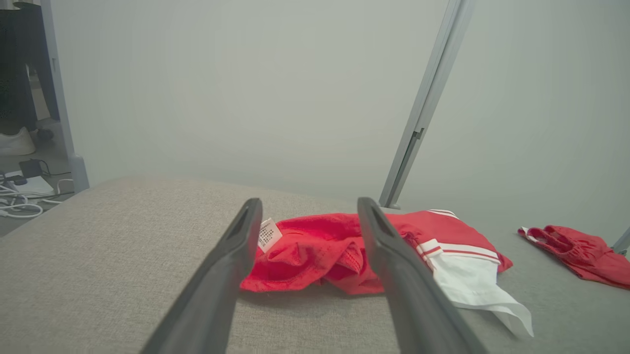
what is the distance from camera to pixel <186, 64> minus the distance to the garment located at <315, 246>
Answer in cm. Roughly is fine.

41 centimeters behind.

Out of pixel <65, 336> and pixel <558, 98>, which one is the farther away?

It would be pixel <558, 98>.

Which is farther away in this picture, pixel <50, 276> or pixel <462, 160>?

Pixel <462, 160> is further.

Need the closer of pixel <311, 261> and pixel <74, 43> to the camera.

Should be pixel <311, 261>.

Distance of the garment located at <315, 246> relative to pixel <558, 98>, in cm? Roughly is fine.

It's about 91 centimeters.

